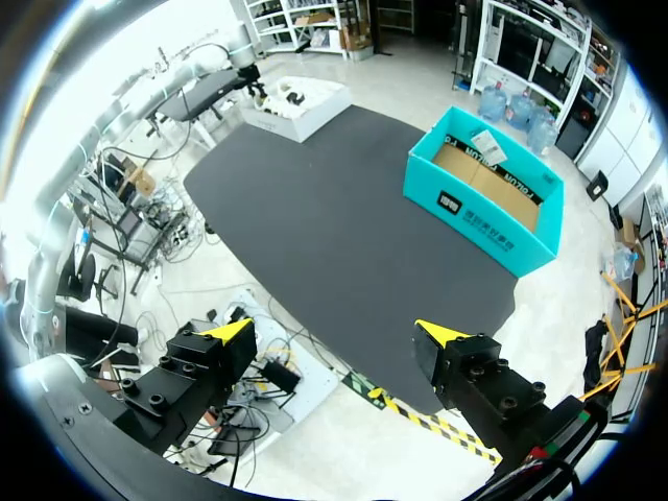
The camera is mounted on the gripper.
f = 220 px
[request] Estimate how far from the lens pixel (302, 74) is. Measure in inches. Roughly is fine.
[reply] Approximately 102 in
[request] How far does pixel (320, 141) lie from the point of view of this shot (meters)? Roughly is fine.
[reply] Approximately 0.69 m
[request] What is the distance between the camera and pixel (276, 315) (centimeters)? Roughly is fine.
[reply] Approximately 123 cm
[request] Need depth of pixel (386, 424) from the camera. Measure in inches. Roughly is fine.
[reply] Approximately 36 in
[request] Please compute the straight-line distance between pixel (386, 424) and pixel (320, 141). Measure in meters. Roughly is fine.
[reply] Approximately 1.42 m
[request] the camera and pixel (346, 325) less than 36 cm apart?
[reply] No
